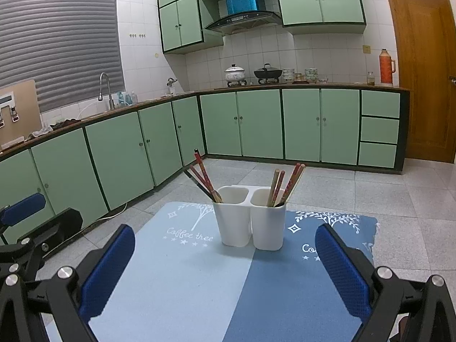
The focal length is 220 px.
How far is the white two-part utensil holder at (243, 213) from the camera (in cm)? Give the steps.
True size: about 14.1 cm
Edges: (215, 213), (284, 220)
Apparent size = sqrt((284 - 215)^2 + (220 - 213)^2) = 69 px
Depth = focal length * true size / apparent size = 220 * 14.1 / 69 = 45.0 cm
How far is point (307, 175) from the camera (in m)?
1.886
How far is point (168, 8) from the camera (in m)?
2.188
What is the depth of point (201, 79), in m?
2.877
